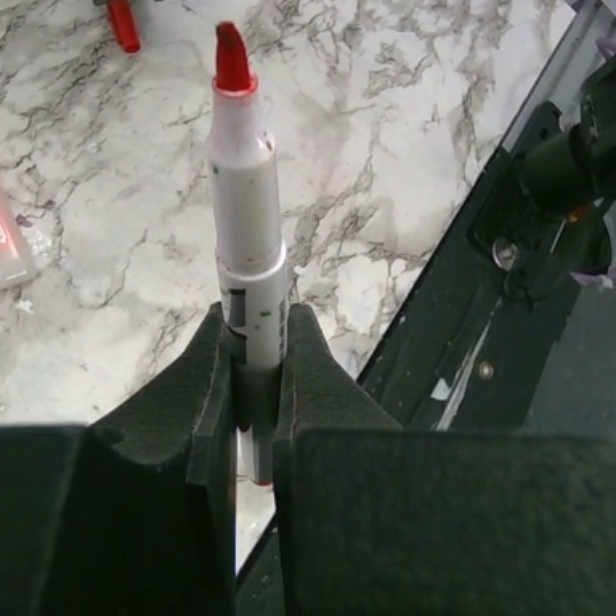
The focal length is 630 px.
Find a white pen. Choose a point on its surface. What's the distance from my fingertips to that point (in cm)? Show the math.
Where the fingertips would meet: at (267, 318), depth: about 14.9 cm
White pen: at (243, 149), depth: about 7.9 cm
Ahead = object depth - fingertip depth = 7.9 - 14.9 = -7.0 cm
Right of the fingertips: about 0.0 cm
Down from the fingertips: about -3.0 cm
Distance = sqrt(ahead^2 + right^2 + down^2) = sqrt((-7.0)^2 + 0.0^2 + (-3.0)^2) = 7.6 cm
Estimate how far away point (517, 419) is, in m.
0.452
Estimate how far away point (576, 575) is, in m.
0.028
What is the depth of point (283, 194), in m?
0.422
